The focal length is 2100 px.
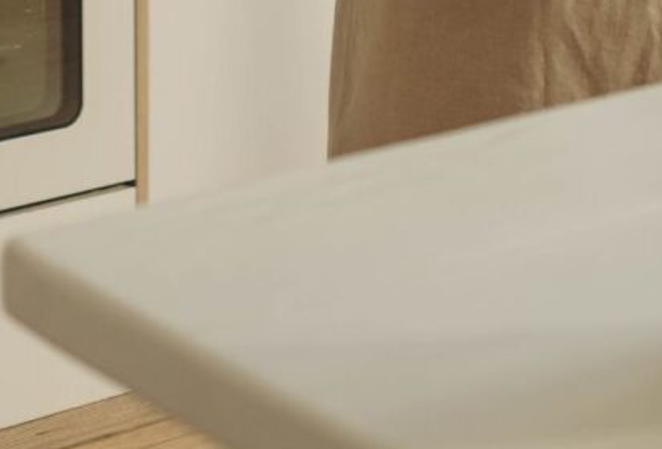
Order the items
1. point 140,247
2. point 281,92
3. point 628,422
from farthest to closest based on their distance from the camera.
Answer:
point 281,92, point 140,247, point 628,422

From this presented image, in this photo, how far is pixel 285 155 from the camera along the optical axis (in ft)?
8.00

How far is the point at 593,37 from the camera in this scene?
1.70 meters

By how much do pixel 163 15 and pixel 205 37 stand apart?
0.07 m

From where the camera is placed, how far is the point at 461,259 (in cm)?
74

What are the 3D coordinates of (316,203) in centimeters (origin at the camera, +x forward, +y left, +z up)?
(79, 1, 1)

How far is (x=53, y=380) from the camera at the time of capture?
2.30 m

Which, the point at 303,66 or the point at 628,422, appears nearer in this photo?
the point at 628,422

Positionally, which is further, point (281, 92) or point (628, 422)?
point (281, 92)

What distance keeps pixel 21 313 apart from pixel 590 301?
196 mm

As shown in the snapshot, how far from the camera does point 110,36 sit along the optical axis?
2228mm

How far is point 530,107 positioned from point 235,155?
740mm

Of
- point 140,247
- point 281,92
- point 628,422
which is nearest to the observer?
point 628,422

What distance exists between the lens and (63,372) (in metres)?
2.30

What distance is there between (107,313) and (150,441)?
170 centimetres

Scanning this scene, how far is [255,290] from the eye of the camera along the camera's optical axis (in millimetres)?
711

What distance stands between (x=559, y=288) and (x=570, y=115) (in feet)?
0.59

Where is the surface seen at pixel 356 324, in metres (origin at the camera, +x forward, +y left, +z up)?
(0.69, -0.01, -0.03)

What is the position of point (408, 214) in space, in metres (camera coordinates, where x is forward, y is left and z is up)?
(0.78, -0.03, 0.00)

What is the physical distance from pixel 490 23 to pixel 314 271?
3.21 feet

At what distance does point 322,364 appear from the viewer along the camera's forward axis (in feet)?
2.15

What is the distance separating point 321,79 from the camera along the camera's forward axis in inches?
96.0
